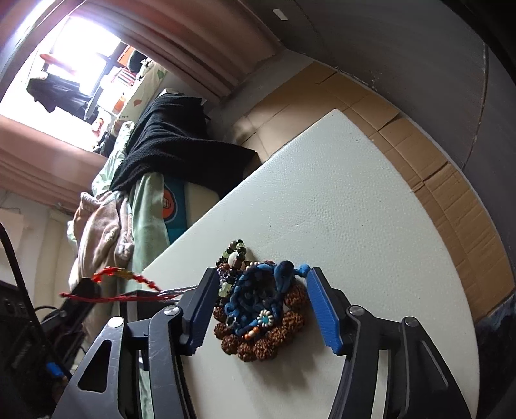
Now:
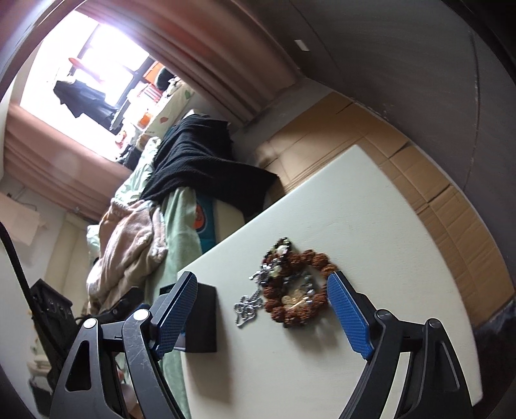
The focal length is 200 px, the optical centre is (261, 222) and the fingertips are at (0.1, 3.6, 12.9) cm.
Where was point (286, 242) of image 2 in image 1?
[238, 248]
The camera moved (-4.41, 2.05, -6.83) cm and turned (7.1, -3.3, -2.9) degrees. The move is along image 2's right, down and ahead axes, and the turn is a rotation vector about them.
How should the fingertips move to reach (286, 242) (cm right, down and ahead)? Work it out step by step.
Same point in image 1: (238, 248)
Lens distortion: small
With the camera's turn undone = (238, 248) rotated by (-7.1, 3.3, 2.9) degrees = (247, 273)
Parallax in x = 247 - 286 = -39 px
Pixels from centre = 247 - 261 = -14 px
Depth = (focal length × move right - pixels from centre × move ahead) / parallax = (200 × (-4.41) - (-14) × (-6.83)) / (-39) = (-882 - 95.62) / (-39) = -977.62 / (-39) = 25.1 cm
Right of the camera = (x - centre x) × depth / focal length = (286 - 261) × 25.1 / 200 = 3.1 cm
Down from the camera = (y - centre y) × depth / focal length = (242 - 222) × 25.1 / 200 = 2.5 cm
From the fingertips = (right, down, depth) - fingertips = (3.1, 2.5, 25.1) - (0.1, 3.6, 12.9) = (3.0, -1.1, 12.2) cm
Between the fingers? no
